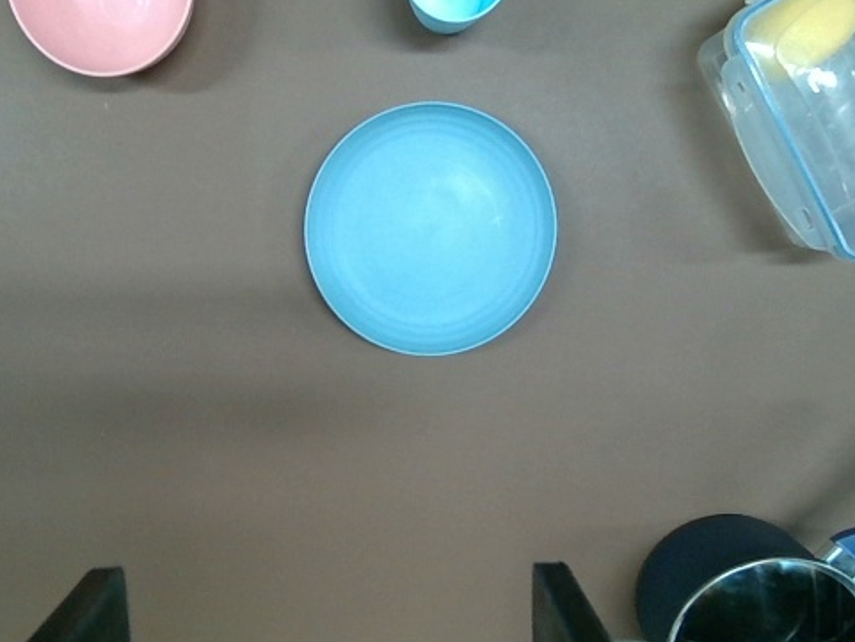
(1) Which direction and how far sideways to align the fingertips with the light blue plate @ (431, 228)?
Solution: 5.8 cm right
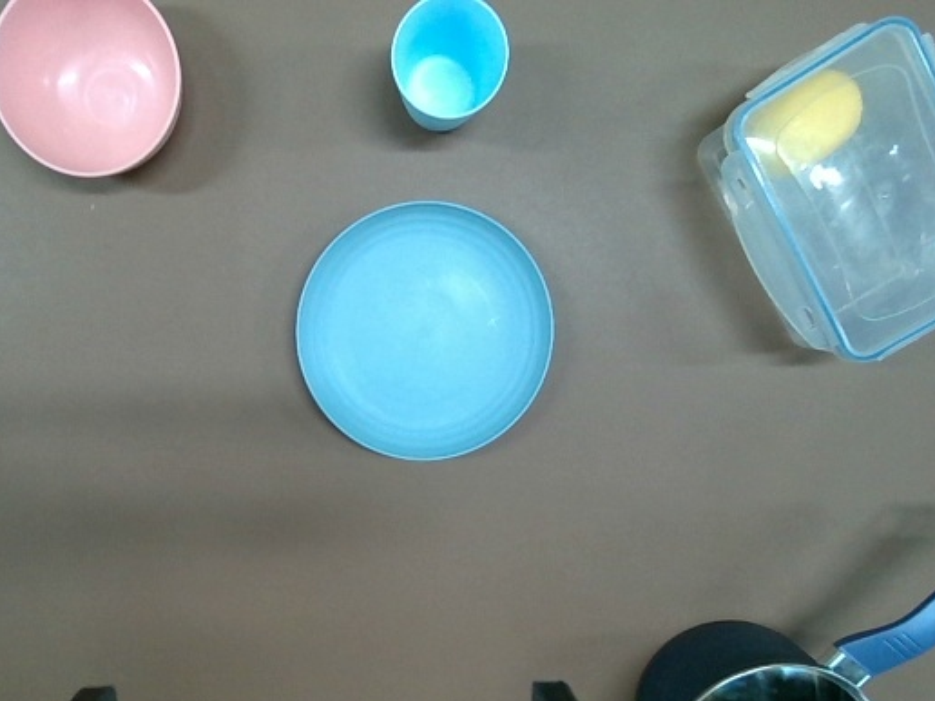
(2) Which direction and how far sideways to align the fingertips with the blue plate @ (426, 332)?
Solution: 5.7 cm right
